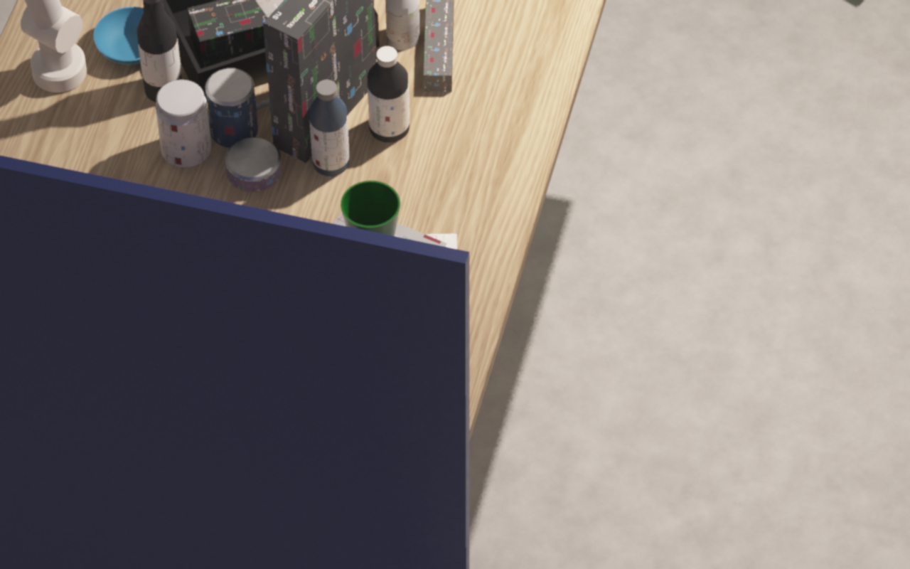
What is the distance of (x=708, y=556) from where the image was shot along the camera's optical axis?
5045 mm

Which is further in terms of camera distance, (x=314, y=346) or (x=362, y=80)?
(x=362, y=80)

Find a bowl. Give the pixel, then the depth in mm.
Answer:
(119, 35), 4759 mm

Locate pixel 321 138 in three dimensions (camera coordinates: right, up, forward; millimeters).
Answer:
(-201, 220, 4521)

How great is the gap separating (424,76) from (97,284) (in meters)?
0.750

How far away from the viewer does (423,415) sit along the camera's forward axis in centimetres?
420.3

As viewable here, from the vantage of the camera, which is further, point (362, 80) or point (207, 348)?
point (362, 80)

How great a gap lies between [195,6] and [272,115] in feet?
1.076

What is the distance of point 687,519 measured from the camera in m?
5.089

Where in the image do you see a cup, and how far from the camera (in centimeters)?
(371, 207), 436.8 centimeters

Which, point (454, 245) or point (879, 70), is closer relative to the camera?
point (454, 245)

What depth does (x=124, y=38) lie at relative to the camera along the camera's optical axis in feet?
15.602

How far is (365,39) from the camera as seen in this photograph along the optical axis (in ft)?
15.057

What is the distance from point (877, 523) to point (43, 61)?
1.602 meters

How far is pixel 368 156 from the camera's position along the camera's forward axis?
4615 millimetres

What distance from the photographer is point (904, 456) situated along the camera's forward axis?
5163 millimetres

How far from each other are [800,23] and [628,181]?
516mm

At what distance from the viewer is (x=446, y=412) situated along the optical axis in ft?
13.728

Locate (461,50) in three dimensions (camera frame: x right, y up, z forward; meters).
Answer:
(0.010, 0.370, 4.744)
